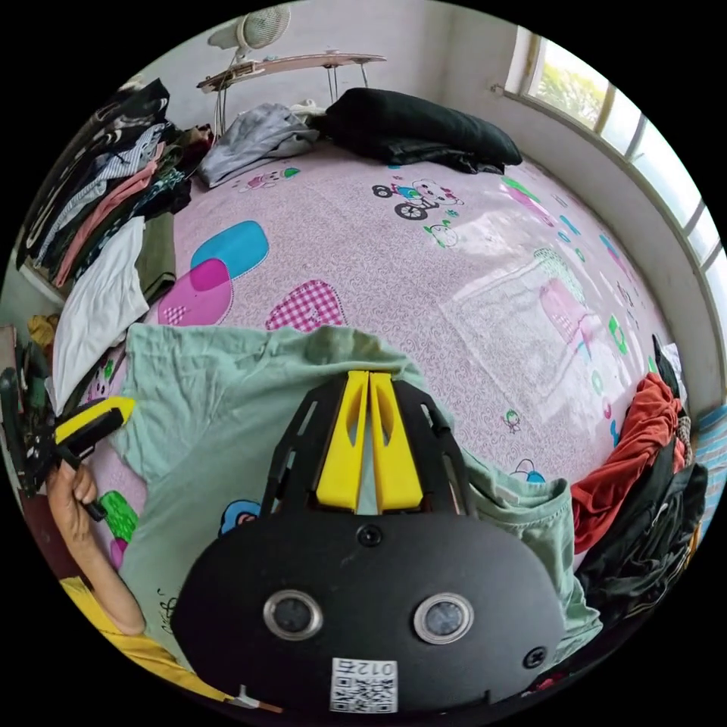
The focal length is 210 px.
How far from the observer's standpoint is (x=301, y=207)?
1.169 ft

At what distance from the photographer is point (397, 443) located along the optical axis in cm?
7.6

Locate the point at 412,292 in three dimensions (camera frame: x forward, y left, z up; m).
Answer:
(0.294, -0.072, 0.115)

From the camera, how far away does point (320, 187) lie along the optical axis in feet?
1.264

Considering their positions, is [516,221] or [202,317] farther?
[516,221]

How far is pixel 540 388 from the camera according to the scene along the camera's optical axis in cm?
26.1

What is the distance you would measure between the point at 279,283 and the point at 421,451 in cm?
31.2

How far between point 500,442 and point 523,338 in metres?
0.173

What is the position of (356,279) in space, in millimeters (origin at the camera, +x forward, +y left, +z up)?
(297, 11, 136)

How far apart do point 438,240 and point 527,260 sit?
21.8 cm

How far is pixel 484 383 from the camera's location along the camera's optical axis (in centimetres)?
25.9

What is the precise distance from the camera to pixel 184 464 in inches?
7.70

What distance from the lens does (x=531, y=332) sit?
0.289m

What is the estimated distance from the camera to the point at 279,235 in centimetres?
32.7

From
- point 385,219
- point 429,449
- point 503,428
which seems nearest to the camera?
point 429,449

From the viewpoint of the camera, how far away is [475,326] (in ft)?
0.929

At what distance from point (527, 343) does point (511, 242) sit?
0.265 metres

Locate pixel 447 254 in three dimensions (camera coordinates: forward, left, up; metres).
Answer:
(0.326, -0.148, 0.208)

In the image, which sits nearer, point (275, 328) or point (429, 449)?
point (429, 449)

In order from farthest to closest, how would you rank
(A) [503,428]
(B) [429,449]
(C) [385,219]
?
(C) [385,219] → (A) [503,428] → (B) [429,449]

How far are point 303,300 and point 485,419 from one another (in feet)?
0.976

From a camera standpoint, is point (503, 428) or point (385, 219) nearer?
point (503, 428)

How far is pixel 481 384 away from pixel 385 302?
0.173 m
